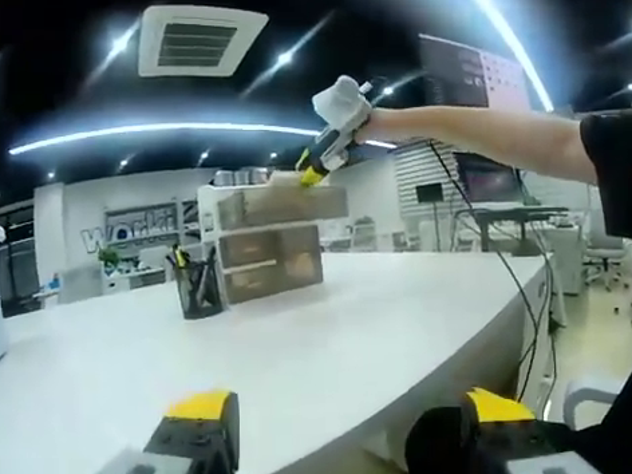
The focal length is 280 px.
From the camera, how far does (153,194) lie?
4717 millimetres

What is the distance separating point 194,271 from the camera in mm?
482

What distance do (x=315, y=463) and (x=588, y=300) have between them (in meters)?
3.076

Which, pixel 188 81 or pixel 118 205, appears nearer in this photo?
pixel 188 81

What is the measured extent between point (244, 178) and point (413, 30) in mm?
4132

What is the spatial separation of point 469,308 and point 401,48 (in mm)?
3239

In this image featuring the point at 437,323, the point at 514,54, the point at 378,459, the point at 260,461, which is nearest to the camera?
the point at 260,461

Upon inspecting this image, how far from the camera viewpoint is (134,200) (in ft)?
14.769

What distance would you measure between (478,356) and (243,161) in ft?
19.692

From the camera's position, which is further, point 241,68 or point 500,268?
point 241,68

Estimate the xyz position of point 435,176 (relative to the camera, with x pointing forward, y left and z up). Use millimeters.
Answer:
(5021, -2277, 1217)

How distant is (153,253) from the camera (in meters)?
3.446

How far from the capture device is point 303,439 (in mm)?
141

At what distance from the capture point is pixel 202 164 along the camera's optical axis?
17.350 feet

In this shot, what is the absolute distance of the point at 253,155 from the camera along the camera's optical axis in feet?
18.172

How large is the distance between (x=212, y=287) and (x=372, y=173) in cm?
566.3

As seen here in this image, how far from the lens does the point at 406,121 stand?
376mm

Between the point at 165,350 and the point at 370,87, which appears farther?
the point at 370,87

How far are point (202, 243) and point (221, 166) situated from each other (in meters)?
5.638

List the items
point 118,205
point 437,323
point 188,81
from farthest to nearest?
point 118,205
point 188,81
point 437,323

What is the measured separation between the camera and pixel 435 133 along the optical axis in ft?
1.207

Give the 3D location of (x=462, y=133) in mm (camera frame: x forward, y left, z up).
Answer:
(346, -204, 154)

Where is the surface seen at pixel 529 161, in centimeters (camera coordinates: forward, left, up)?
(30.2, -29.3, 11.5)
